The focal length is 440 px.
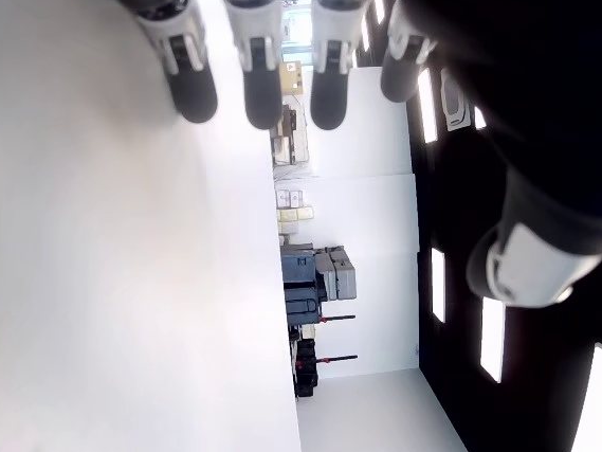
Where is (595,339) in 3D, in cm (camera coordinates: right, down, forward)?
(164.6, 62.6, 195.6)

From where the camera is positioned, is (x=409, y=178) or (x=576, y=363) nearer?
(x=576, y=363)

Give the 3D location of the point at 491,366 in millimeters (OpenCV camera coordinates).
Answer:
(1406, 1035, 2905)

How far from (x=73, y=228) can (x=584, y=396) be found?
2756 millimetres

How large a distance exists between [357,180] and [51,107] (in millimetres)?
4464

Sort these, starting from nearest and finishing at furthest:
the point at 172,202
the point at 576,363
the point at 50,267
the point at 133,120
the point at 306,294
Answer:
the point at 50,267, the point at 133,120, the point at 172,202, the point at 576,363, the point at 306,294

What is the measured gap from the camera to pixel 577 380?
80.02 inches

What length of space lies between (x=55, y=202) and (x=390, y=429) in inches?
164.47

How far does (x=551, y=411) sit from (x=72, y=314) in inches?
110.68

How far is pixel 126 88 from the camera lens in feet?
0.321

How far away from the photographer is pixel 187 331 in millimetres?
145

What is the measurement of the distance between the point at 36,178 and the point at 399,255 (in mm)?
4580

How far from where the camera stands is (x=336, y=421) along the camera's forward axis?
3943 millimetres

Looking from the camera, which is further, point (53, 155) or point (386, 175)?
point (386, 175)

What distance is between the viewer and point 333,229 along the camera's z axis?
4590 mm

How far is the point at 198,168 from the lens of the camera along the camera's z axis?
0.170 m

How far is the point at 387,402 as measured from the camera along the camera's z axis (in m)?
4.108

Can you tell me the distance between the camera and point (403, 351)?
470.8 cm

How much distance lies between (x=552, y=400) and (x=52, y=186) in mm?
2803

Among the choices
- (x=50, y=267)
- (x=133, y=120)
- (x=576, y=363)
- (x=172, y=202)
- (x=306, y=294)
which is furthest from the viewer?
(x=306, y=294)

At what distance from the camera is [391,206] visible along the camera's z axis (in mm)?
4436

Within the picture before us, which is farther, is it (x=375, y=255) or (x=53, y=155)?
(x=375, y=255)

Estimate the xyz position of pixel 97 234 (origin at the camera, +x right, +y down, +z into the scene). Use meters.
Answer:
(-0.043, 0.002, 0.085)
